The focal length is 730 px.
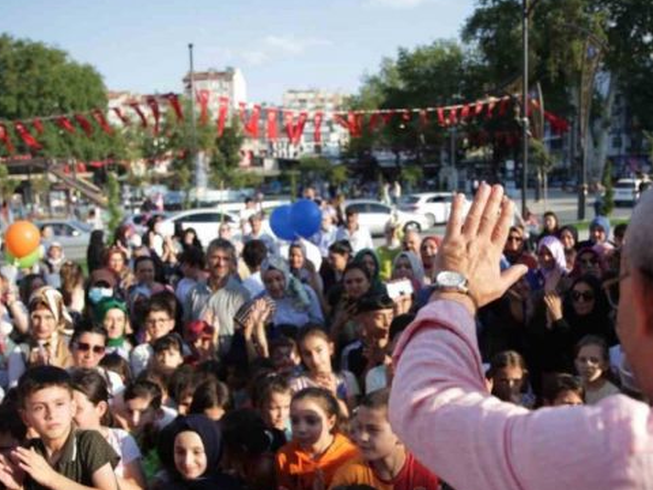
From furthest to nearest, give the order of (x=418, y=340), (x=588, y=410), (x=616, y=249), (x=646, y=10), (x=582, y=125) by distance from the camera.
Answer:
1. (x=646, y=10)
2. (x=582, y=125)
3. (x=616, y=249)
4. (x=418, y=340)
5. (x=588, y=410)

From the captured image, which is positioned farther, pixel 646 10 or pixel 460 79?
pixel 460 79

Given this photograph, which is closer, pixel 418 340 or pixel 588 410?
pixel 588 410

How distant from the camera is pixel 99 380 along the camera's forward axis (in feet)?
12.3

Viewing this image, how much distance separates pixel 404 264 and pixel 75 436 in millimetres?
4644

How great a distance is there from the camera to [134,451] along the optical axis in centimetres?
359

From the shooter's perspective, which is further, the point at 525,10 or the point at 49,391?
the point at 525,10

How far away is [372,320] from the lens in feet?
17.5

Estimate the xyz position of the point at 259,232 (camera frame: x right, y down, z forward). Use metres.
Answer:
(-1.11, -0.21, 12.14)

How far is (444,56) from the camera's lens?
57650 millimetres

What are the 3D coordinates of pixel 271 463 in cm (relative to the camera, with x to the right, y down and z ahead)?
(-28, 113, 376)

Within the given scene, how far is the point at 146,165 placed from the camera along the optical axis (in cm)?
5520

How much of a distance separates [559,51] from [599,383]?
39.7m

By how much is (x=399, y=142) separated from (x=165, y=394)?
5816 cm

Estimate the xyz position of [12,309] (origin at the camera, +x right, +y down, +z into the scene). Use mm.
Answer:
(-2855, 592, 6811)

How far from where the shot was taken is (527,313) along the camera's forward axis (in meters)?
5.74

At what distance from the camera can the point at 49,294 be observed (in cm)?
554

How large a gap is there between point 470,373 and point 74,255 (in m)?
23.5

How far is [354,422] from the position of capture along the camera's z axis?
350 centimetres

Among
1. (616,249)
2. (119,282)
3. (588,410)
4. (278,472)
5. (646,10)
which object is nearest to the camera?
(588,410)

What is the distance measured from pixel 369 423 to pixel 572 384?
49.8 inches

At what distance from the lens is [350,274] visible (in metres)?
6.53

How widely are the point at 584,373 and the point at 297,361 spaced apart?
80.8 inches
